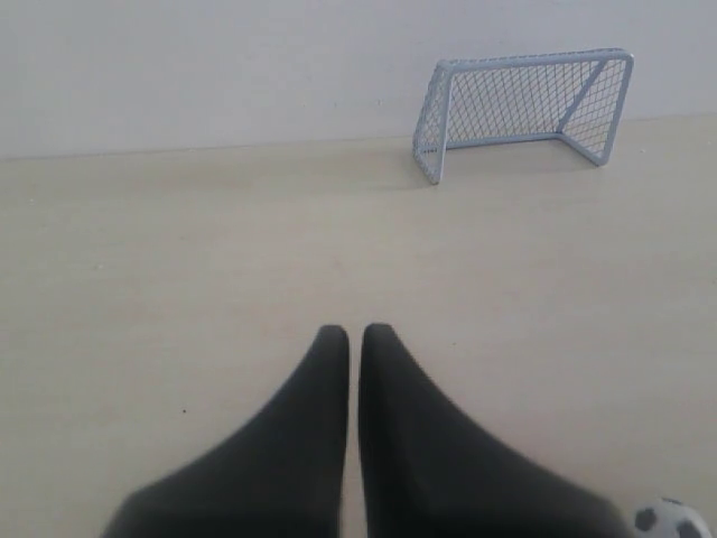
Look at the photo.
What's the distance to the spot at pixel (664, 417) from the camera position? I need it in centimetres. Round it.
Roughly 33 centimetres.
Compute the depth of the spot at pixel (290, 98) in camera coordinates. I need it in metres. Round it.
Roughly 0.67 metres.
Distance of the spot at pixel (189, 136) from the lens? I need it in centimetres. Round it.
Roughly 68 centimetres.
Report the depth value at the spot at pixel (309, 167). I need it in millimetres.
Roughly 645 millimetres.
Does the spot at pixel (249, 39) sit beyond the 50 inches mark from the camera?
No.
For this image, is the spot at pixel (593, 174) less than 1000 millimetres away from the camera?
Yes.
